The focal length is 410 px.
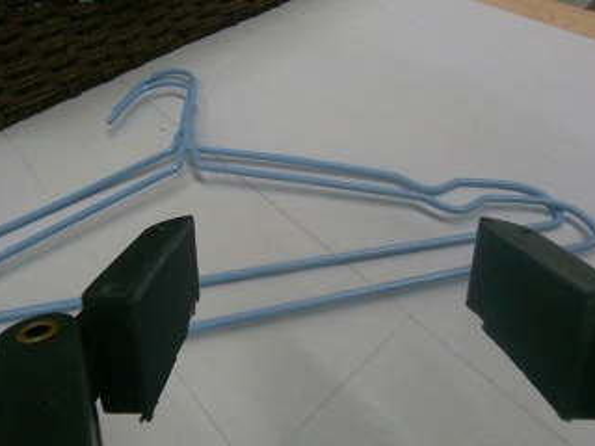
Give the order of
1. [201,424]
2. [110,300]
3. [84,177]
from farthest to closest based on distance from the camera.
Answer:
[84,177], [201,424], [110,300]

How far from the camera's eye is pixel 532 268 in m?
0.080

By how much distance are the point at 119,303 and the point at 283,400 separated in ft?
0.382

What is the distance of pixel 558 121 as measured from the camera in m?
0.263

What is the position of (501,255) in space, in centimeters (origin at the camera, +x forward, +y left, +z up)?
(8.9, -4.5, -0.7)

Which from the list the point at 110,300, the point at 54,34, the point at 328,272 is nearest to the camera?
the point at 110,300

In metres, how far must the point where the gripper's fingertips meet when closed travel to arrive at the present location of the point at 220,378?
0.093

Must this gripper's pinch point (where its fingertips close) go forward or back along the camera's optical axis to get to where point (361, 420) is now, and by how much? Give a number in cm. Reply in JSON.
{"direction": "forward", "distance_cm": 4.5}

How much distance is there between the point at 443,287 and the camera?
193 mm

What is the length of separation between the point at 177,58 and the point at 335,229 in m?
0.216

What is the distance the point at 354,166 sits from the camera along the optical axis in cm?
24.1

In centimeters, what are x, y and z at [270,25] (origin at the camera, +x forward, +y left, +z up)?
(36.0, 2.4, 17.7)

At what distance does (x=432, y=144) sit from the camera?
0.837 feet

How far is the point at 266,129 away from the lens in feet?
0.887

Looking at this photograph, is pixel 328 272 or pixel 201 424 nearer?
pixel 201 424

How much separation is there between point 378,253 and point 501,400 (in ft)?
0.267

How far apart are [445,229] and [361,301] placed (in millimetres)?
63

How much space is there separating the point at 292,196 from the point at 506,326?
0.157 m

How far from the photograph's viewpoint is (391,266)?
0.660ft

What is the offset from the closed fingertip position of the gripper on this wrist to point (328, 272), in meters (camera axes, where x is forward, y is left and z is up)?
(0.088, -0.007, -0.018)

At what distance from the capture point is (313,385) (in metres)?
0.167

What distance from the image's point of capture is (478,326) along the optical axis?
0.180 m

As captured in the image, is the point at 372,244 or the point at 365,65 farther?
the point at 365,65

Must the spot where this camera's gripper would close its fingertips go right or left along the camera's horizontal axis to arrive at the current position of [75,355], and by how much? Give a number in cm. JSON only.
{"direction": "left", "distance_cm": 4.1}

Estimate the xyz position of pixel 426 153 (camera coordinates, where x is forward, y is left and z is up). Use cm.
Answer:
(25.0, -8.0, 4.3)

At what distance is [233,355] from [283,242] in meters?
0.064

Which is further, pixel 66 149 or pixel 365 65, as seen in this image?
pixel 365 65
